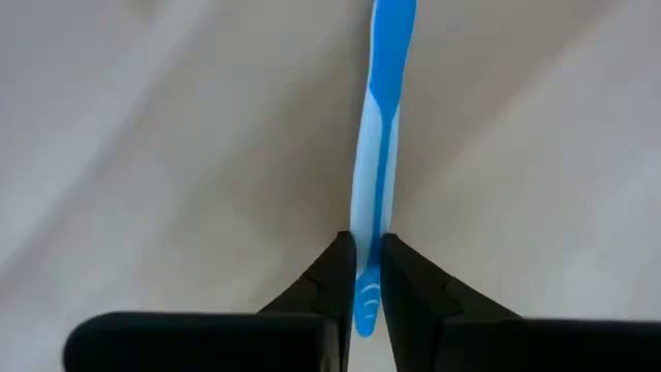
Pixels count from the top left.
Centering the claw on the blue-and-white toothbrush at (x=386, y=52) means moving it 0 cm to the right and 6 cm up.
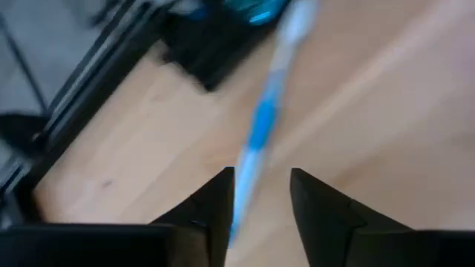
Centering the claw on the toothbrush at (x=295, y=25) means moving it 3 cm to the right and 7 cm up.
